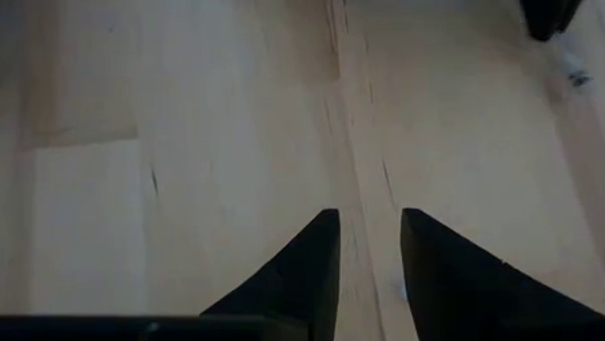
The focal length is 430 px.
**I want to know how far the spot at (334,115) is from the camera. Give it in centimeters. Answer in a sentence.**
The distance from the camera to the spot at (334,115) is 20.2cm.

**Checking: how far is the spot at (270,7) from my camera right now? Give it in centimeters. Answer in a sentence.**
The spot at (270,7) lies at roughly 21.1cm from the camera.

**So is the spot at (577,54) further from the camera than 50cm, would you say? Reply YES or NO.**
NO

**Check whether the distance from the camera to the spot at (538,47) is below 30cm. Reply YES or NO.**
YES

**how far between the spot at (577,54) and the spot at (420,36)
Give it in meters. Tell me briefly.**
Straight-line distance, the spot at (577,54) to the spot at (420,36): 0.093m.

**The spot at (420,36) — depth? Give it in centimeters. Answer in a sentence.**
In camera coordinates, the spot at (420,36) has a depth of 21.8cm.

